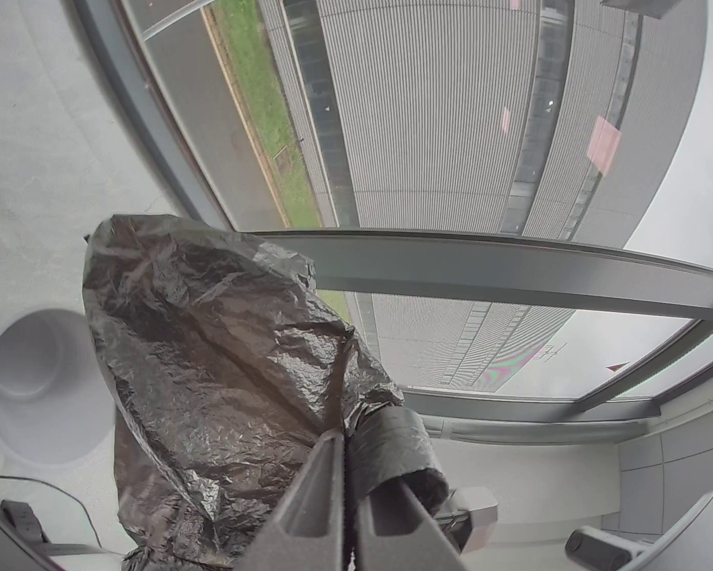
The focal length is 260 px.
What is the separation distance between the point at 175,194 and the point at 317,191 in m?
0.371

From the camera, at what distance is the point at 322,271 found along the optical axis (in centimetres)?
64.5

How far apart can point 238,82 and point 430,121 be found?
0.424 meters

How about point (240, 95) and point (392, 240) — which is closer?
point (240, 95)

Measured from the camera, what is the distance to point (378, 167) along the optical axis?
1.911ft

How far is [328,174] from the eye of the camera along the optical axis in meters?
0.615

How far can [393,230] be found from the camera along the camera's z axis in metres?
0.687

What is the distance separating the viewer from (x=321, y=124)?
1.718ft

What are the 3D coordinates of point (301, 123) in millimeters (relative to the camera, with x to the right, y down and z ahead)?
(-119, -361, 528)

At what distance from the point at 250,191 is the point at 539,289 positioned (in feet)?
2.564

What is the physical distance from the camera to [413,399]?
1.717 m

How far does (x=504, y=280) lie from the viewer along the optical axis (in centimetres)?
57.8

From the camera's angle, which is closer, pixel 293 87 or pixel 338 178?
pixel 293 87

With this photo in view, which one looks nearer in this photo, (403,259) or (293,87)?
(293,87)

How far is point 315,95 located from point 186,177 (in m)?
0.369

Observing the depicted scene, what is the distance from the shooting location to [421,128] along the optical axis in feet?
1.641

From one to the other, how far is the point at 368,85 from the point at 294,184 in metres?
0.302

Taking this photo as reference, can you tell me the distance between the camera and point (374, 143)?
53.8cm

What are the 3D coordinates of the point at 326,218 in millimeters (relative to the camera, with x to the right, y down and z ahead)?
(-81, -186, 719)

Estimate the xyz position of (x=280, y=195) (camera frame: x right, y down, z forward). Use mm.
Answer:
(-205, -244, 681)

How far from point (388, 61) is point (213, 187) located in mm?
535
